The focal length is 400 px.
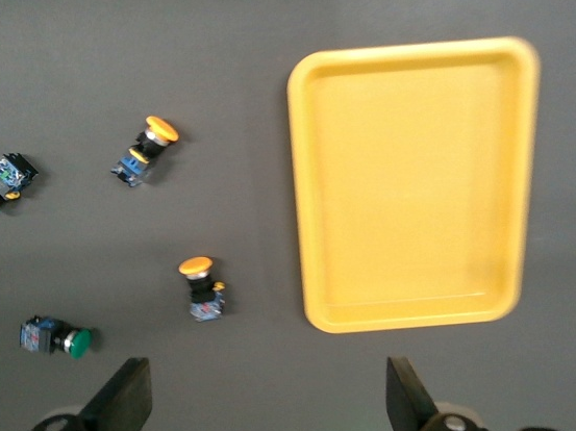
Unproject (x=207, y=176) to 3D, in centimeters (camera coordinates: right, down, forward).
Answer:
(-9.6, -4.7, 48.5)

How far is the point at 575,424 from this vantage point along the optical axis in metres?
0.58

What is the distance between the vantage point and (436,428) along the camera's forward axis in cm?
10.3

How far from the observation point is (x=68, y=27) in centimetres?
44.2

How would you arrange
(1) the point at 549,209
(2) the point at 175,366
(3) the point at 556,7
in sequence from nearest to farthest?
(3) the point at 556,7
(1) the point at 549,209
(2) the point at 175,366

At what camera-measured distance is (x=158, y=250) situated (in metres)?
0.51

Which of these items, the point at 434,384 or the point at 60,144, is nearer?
the point at 60,144

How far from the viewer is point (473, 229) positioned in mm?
498

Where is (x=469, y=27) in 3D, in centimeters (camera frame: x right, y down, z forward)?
(19.7, -20.5, 44.3)

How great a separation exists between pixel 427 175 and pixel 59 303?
49.8 cm

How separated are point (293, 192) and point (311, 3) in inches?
8.13

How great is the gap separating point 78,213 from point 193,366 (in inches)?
10.00

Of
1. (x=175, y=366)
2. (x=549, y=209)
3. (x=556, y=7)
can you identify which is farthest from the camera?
(x=175, y=366)

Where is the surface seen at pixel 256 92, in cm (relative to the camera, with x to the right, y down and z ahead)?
(-3.5, -13.9, 46.0)

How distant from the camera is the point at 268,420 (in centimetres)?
57.4

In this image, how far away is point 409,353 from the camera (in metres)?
0.55

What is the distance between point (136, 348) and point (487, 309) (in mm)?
464

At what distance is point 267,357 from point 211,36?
16.05 inches

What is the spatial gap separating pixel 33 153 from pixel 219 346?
333 mm

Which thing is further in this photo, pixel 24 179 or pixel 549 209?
pixel 549 209

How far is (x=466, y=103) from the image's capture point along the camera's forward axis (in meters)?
0.46

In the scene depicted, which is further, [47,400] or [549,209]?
[47,400]

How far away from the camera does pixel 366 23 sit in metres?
0.44
